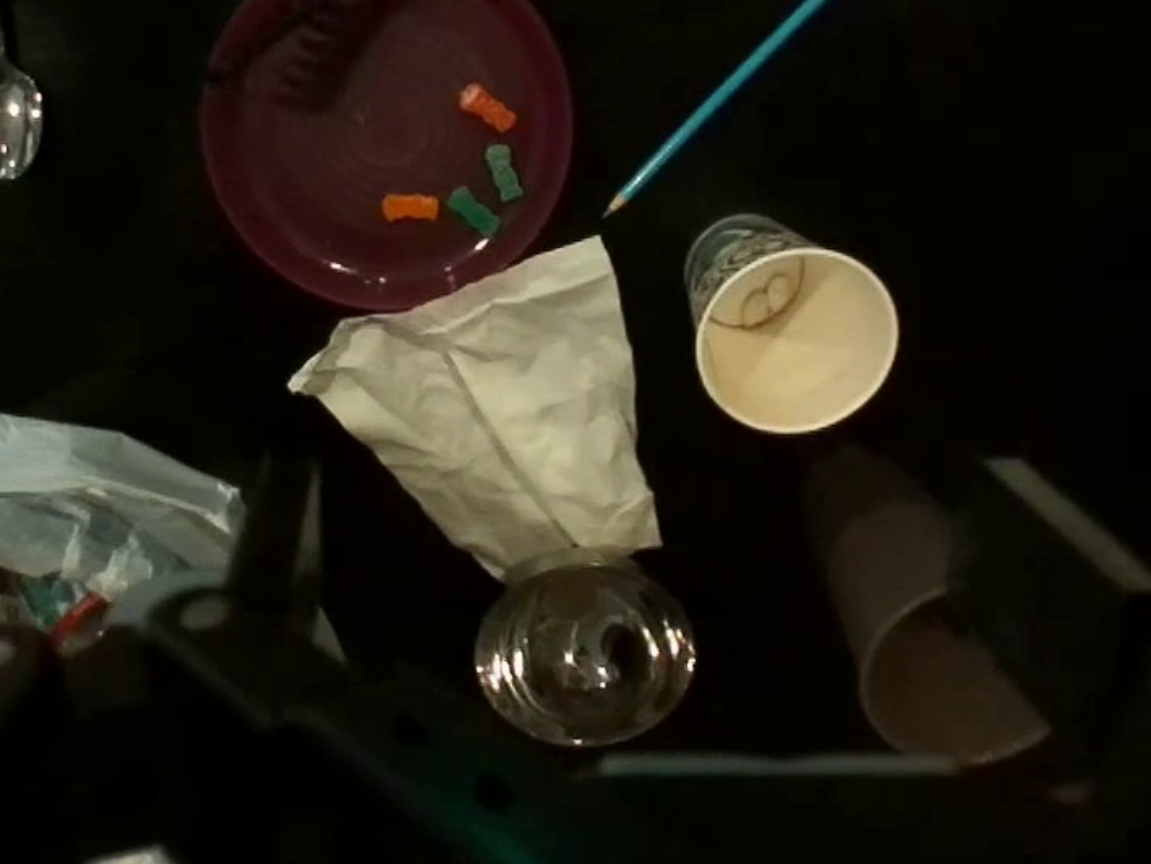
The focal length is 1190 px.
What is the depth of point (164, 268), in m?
0.646
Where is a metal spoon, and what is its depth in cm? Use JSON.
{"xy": [7, 115], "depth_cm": 60.5}
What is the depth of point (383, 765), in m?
0.086
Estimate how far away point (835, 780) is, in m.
0.096
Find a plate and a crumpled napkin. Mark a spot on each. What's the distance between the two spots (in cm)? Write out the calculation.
Plate: at (359, 140), depth ≈ 61.5 cm
Crumpled napkin: at (500, 409), depth ≈ 66.0 cm
Gap in the image plane ≈ 16.0 cm
Depth gap = 66.0 − 61.5 = 4.5 cm
Straight-line distance = √(gap in the image plane² + depth gap²) = √(16.0² + 4.5²) = 16.6 cm
